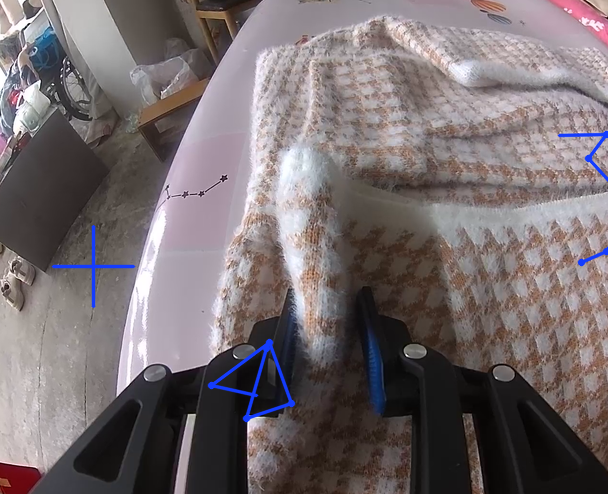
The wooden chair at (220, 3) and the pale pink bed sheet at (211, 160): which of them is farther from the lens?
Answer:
I'd go with the wooden chair.
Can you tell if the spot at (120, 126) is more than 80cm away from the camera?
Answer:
Yes
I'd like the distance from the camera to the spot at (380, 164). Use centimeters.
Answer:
Maybe 12.9cm.
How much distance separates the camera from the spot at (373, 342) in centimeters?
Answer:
About 8.2cm from the camera.
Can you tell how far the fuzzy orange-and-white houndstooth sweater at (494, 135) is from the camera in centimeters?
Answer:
Depth: 13.1cm.
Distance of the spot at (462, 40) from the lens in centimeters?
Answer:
17.1cm, roughly.
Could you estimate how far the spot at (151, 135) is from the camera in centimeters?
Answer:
Roughly 90.8cm.
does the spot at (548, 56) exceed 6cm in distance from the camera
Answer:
Yes
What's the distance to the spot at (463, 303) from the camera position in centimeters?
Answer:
About 10.4cm from the camera.
